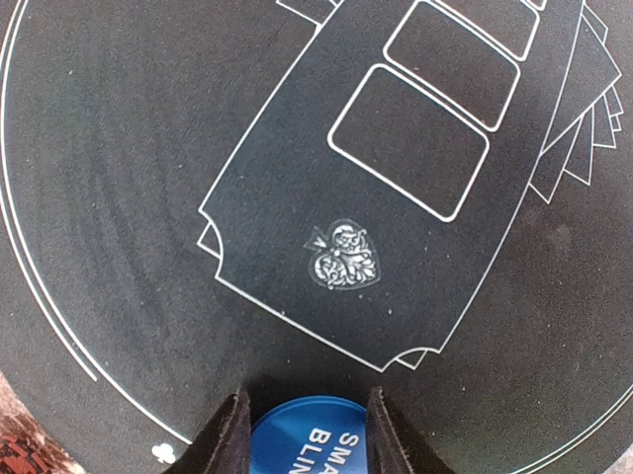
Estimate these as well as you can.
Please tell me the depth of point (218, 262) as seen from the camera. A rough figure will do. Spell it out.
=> ten centimetres
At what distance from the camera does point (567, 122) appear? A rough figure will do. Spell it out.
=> ten centimetres
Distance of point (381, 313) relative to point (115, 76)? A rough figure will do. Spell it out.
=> eleven centimetres
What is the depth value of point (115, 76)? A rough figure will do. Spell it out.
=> nine centimetres
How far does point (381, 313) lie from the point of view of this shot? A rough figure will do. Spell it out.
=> ten centimetres
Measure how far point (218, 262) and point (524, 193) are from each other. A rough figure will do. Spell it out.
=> ten centimetres
